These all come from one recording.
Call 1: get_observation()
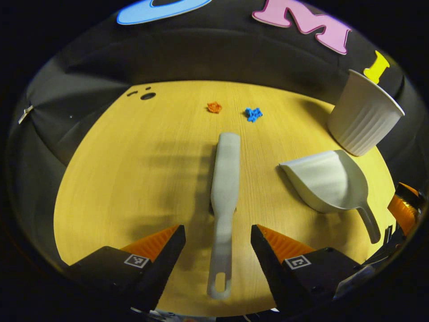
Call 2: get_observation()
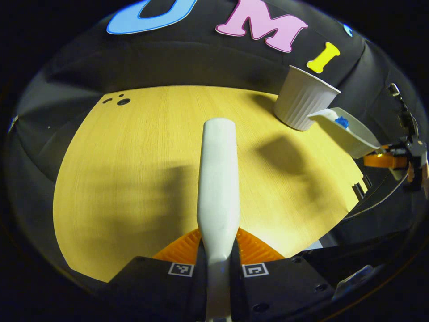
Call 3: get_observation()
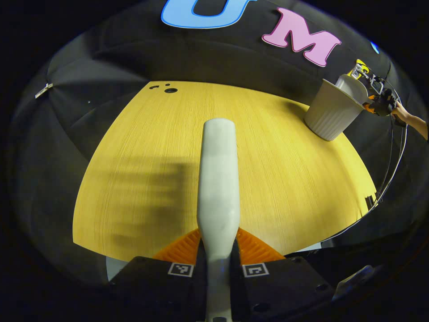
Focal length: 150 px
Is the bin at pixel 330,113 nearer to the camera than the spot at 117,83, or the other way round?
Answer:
bin at pixel 330,113
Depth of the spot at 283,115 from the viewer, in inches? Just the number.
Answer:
20.6
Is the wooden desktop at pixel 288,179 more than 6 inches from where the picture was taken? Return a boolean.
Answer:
True
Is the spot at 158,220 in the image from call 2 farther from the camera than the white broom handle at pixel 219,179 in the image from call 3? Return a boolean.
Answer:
True
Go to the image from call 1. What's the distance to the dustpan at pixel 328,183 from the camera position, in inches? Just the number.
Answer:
9.1
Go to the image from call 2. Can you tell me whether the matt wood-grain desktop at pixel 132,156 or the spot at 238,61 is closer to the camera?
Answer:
matt wood-grain desktop at pixel 132,156
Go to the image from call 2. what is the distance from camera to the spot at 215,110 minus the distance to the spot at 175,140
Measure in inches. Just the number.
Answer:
4.6
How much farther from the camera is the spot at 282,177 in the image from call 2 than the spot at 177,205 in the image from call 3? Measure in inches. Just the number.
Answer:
2.7
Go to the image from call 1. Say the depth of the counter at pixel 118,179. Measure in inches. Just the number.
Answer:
9.2
